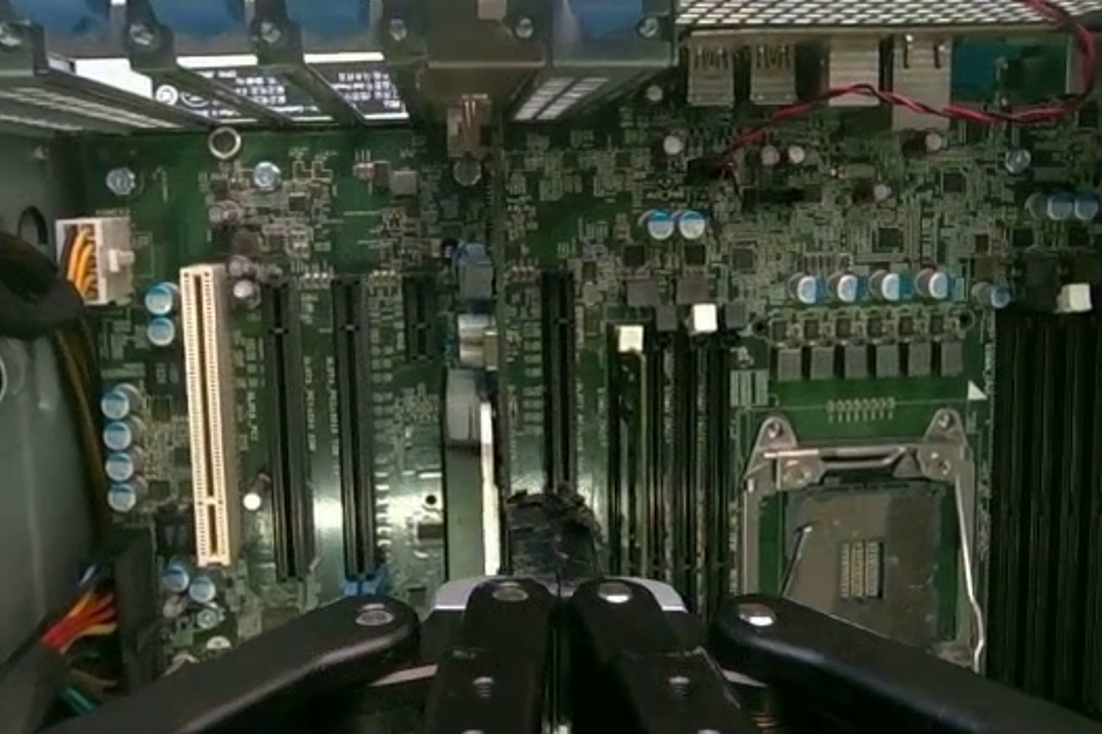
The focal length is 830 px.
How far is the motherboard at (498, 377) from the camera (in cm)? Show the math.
Actual size ~ 27.2 cm
Edges: (107, 391), (997, 360)
Apparent size = sqrt((997 - 107)**2 + (391 - 360)**2) = 891 px
Depth = focal length * actual size / apparent size = 830 * 27.2 / 891 = 25.3 cm
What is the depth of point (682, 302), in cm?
24.6
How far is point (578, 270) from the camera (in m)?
0.247
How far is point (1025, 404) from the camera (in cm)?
25.8
